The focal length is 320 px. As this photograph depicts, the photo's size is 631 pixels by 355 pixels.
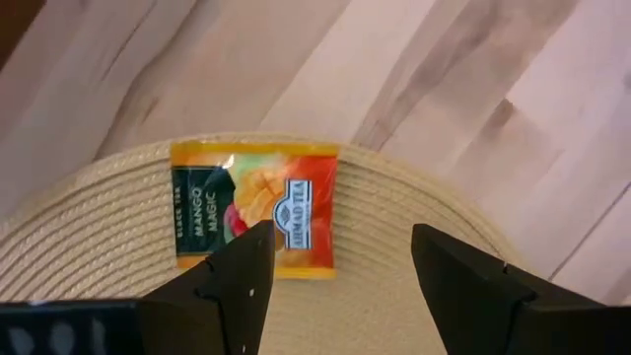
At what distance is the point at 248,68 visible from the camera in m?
0.151

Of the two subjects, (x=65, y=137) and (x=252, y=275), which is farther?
(x=65, y=137)

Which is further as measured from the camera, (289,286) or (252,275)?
(289,286)

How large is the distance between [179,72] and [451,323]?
0.149 m

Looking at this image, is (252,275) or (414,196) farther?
(414,196)

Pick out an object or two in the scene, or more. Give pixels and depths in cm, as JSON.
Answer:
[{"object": "orange tea sachet", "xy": [254, 207], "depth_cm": 15.4}]

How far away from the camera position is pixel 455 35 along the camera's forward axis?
153mm

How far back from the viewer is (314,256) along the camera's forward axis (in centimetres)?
15.4

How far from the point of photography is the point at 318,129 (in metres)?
0.156

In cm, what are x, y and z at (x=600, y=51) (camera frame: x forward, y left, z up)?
(15.8, -14.2, 6.5)

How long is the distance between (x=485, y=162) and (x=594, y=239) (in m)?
0.078

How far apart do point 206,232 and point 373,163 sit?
0.291ft

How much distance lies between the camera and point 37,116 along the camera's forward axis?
0.148m

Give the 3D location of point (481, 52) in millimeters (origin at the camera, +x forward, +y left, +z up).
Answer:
(155, -80, 63)

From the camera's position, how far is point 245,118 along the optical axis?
0.154 m

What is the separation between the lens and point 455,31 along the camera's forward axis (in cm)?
15.2

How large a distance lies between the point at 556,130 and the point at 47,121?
0.251m

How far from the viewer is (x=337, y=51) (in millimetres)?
151
